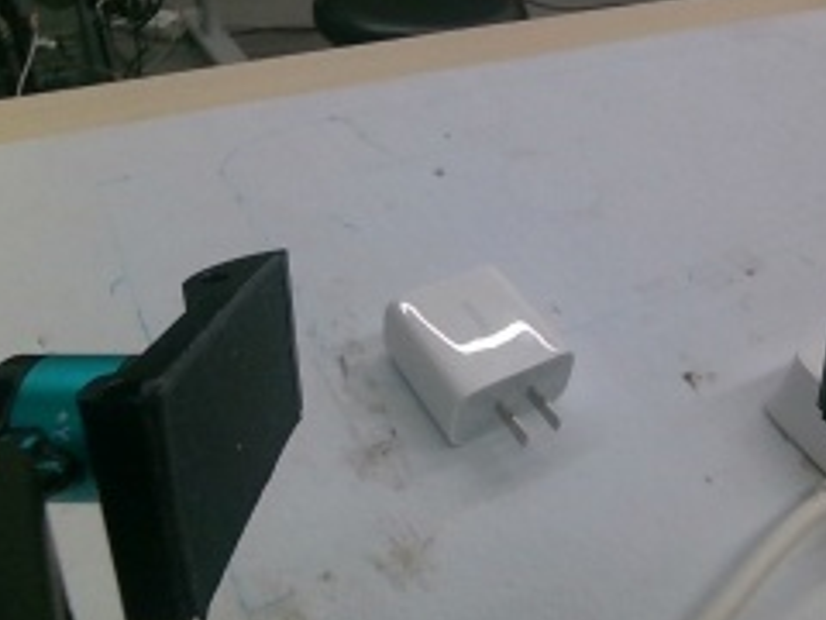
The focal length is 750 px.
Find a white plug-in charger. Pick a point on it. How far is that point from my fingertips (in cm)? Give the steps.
Where the fingertips would meet: pixel (559, 338), depth: about 11.4 cm
White plug-in charger: pixel (483, 359), depth: about 24.0 cm
Ahead = object depth - fingertip depth = 24.0 - 11.4 = 12.6 cm
Right of the fingertips: about -1.4 cm
Down from the fingertips: about 1.5 cm
Straight-line distance = sqrt(ahead^2 + right^2 + down^2) = sqrt(12.6^2 + (-1.4)^2 + 1.5^2) = 12.8 cm
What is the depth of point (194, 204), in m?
0.323
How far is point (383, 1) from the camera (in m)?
1.043
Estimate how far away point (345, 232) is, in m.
0.320
